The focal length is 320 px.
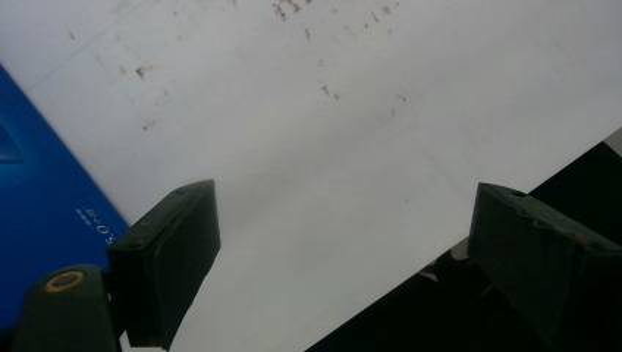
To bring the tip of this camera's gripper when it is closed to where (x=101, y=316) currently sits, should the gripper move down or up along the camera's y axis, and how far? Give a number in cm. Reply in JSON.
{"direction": "down", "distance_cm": 1.7}

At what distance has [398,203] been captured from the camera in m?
0.252

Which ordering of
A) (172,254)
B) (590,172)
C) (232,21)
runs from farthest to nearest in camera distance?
(590,172), (232,21), (172,254)

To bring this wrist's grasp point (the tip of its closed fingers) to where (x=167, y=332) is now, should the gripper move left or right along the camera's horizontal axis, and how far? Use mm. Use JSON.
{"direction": "left", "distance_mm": 43}

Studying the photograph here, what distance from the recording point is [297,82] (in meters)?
0.245

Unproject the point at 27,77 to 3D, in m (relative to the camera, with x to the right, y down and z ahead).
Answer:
(-0.217, -0.076, 0.242)

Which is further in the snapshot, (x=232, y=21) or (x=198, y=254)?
(x=232, y=21)

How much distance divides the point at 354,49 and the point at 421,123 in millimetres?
78

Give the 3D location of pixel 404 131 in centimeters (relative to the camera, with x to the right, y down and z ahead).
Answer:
(7.4, -3.5, 24.9)

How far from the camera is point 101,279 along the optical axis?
0.208 feet

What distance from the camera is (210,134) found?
0.247 m

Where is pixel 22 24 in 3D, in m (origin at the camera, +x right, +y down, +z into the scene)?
(-0.217, -0.115, 0.239)

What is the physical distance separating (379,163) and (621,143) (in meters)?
0.203

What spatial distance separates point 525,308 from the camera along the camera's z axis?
0.242 ft

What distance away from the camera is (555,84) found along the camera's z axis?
24.8 cm

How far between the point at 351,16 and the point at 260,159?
0.130 meters

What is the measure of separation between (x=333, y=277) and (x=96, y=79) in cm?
24.2

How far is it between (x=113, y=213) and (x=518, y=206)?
260mm

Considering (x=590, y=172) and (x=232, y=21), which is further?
(x=590, y=172)

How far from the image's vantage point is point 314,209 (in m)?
0.252

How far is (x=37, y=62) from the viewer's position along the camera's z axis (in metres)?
0.241

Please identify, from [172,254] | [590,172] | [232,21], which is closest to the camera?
[172,254]

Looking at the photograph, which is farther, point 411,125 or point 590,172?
point 590,172

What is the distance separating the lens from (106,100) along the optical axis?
244 millimetres

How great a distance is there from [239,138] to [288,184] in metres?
0.052

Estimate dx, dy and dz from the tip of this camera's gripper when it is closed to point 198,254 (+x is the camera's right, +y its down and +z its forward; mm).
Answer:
(-42, 15, -24)

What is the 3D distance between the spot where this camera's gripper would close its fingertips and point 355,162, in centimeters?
14.1
